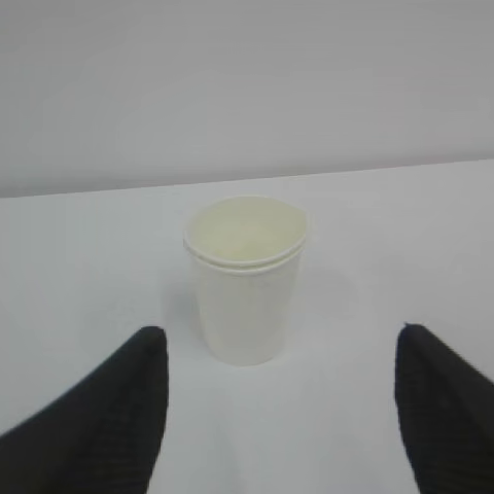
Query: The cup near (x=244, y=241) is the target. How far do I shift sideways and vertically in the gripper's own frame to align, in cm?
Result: 2.2 centimetres left, 4.4 centimetres down.
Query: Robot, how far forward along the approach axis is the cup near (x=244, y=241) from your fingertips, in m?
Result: Approximately 0.195 metres.
